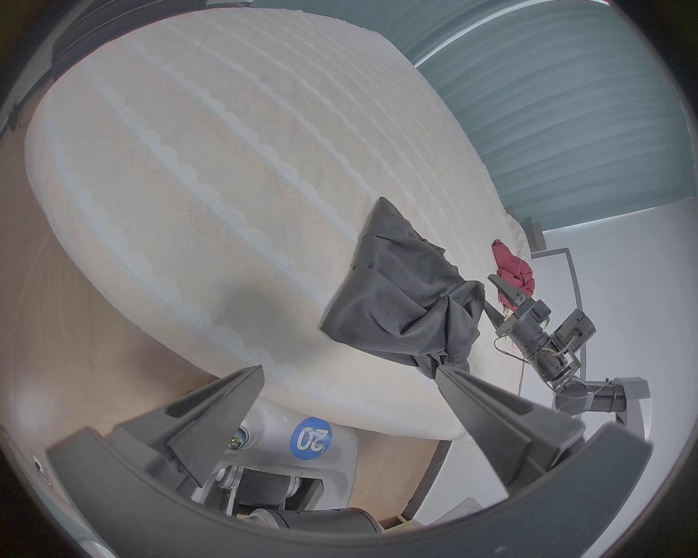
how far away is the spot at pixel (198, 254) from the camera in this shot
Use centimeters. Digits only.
11.8
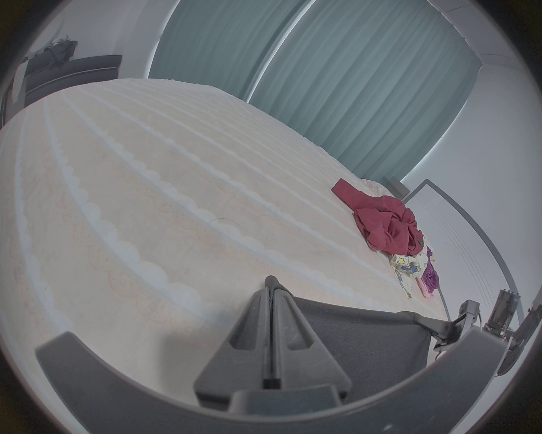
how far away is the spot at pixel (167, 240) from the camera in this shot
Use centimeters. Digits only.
10.7
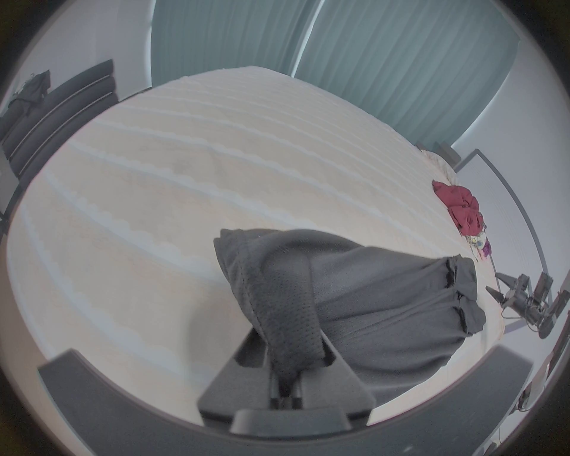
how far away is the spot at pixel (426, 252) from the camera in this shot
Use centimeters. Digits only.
22.6
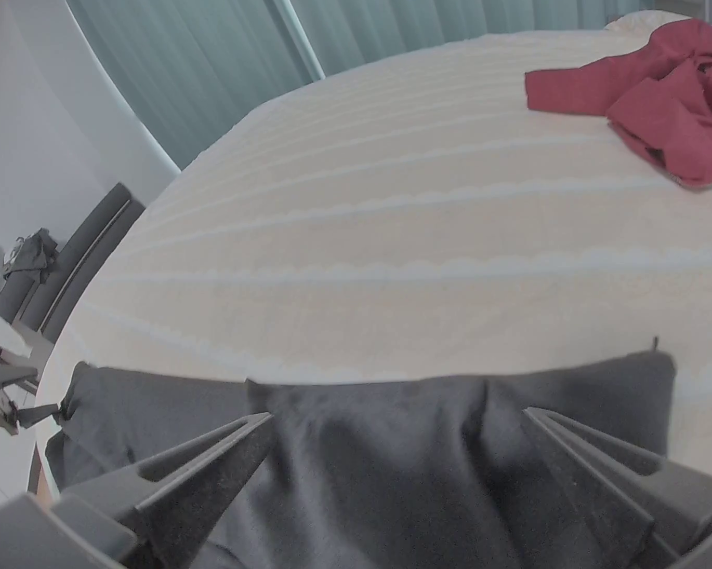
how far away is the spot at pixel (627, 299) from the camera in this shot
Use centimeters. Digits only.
9.8
